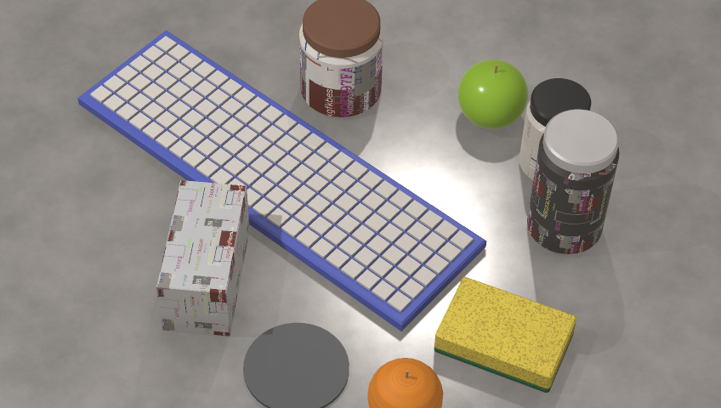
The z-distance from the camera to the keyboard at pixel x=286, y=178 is 1.56 metres.
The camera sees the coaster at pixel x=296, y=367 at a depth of 1.43 metres.
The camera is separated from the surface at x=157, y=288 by 1.41 metres.
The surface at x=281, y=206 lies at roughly 1.53 metres from the camera.
